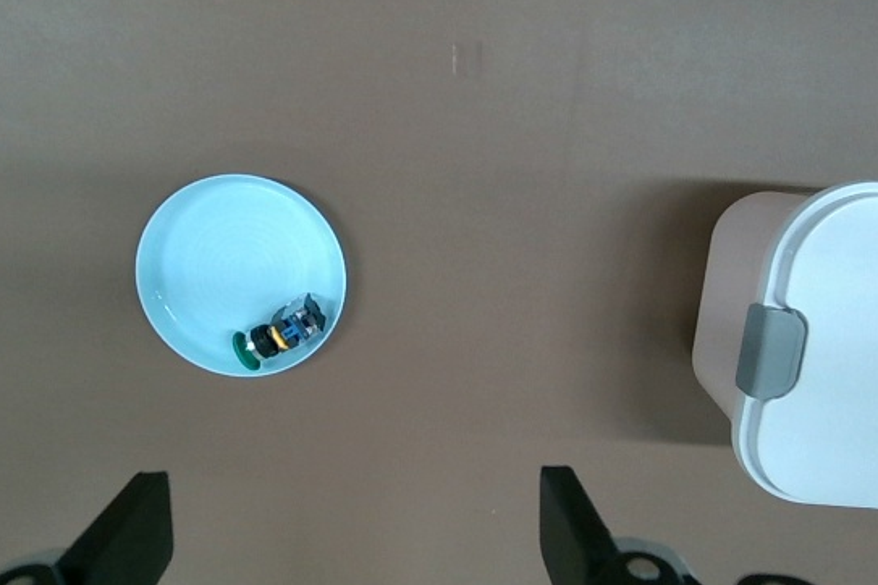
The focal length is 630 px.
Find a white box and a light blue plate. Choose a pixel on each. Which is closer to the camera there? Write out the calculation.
White box: at (848, 336), depth ≈ 40.8 cm
Light blue plate: at (225, 256), depth ≈ 57.0 cm
Comparison: 40.8 < 57.0
Closer to the camera: white box
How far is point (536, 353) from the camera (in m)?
0.589
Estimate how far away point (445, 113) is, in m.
0.540
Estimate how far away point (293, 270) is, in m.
0.572
